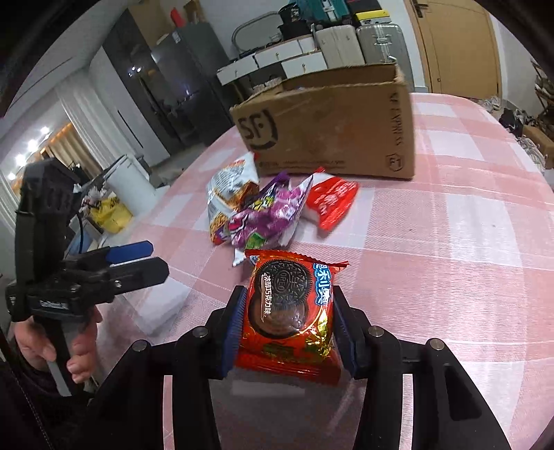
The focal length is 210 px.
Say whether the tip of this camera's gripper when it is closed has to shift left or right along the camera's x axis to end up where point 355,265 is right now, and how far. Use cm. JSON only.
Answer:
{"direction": "right", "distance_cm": 5.7}

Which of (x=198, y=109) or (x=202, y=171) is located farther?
(x=198, y=109)

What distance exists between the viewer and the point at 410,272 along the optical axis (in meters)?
0.146

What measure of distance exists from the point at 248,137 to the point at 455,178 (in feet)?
0.864

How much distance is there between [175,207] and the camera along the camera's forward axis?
0.381m

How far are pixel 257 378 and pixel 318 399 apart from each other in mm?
50

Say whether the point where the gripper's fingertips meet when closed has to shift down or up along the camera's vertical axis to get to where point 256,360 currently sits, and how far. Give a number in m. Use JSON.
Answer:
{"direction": "down", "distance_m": 0.025}

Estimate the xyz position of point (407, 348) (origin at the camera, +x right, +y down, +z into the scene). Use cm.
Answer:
(5.0, 4.4, 6.8)

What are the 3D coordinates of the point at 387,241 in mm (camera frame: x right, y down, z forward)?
(89, 2, 172)

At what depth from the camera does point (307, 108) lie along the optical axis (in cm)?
18.7

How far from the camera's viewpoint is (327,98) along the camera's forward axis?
168mm

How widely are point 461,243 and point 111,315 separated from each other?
0.473 m

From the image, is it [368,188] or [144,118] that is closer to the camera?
[368,188]

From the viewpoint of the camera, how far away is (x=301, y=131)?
213 mm

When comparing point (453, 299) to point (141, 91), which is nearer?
point (453, 299)

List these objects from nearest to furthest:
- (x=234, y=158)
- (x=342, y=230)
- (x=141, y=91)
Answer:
(x=342, y=230), (x=234, y=158), (x=141, y=91)

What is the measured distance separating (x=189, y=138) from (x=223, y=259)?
3.070 meters

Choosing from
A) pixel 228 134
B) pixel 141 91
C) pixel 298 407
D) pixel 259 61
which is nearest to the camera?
pixel 298 407

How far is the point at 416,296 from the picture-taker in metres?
0.133

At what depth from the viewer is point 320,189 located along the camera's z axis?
8.09 inches

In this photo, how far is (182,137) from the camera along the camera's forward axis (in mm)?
2610

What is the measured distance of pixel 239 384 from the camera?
0.137m

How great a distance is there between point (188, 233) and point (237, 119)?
0.577ft

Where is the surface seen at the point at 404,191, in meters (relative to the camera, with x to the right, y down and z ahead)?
(0.127, -0.051, 0.199)

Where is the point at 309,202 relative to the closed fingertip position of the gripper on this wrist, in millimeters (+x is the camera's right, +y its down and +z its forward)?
(22, -72, 70)

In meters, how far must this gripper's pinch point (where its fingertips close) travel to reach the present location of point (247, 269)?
0.089

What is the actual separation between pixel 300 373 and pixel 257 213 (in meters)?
0.133
